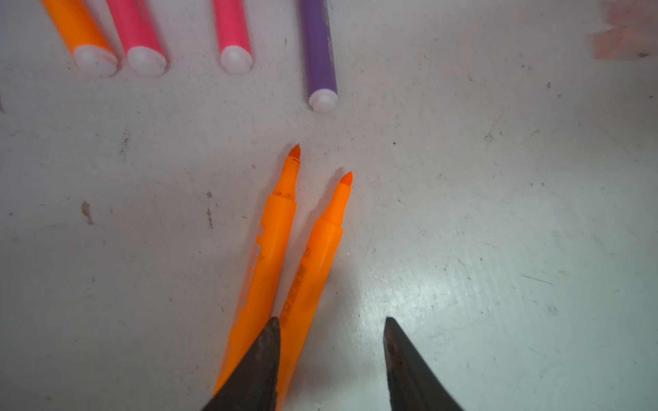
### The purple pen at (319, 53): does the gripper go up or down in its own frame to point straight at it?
up

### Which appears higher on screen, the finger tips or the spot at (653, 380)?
the finger tips

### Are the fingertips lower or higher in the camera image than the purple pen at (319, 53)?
lower

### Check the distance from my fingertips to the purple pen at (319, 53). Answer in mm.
126

